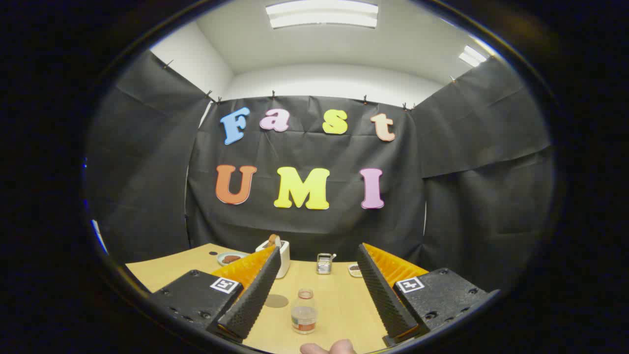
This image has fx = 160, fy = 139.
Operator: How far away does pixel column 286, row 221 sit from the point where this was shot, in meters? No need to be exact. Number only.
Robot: 0.96
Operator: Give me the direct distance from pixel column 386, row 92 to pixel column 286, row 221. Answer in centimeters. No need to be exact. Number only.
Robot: 168
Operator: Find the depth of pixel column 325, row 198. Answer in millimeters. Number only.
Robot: 1004
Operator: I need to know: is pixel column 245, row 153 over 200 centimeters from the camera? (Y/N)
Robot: N
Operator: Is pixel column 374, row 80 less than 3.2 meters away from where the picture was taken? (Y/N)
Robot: Y
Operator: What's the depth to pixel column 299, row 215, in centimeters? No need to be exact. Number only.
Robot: 97
